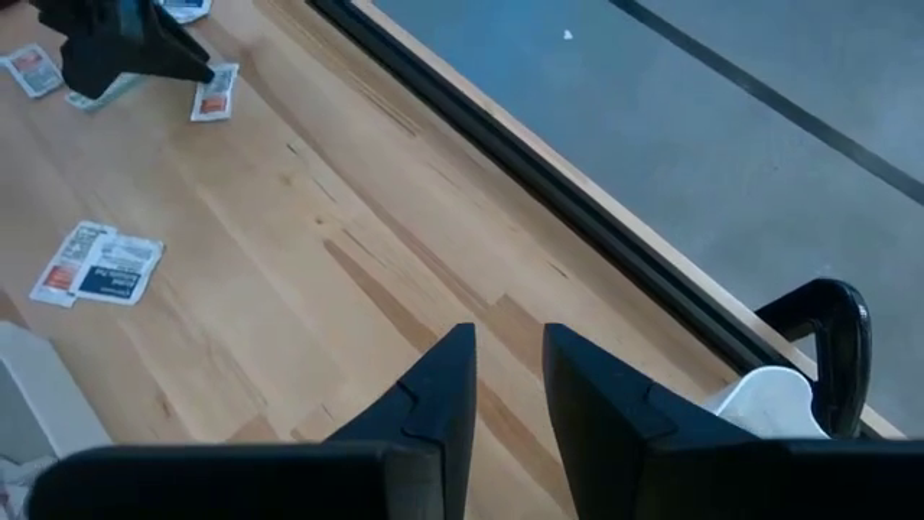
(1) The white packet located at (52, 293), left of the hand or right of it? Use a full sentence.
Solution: From the hand's current position, the white packet located at (52, 293) is to the left.
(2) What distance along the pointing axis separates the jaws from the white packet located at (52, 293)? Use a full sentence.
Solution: Projected onto the approach axis, the distance from the fingertips to the white packet located at (52, 293) comes to 19.2 centimeters.
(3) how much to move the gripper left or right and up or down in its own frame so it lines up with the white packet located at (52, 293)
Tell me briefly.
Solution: Move 29.9 centimeters to the left and 7.8 centimeters down.
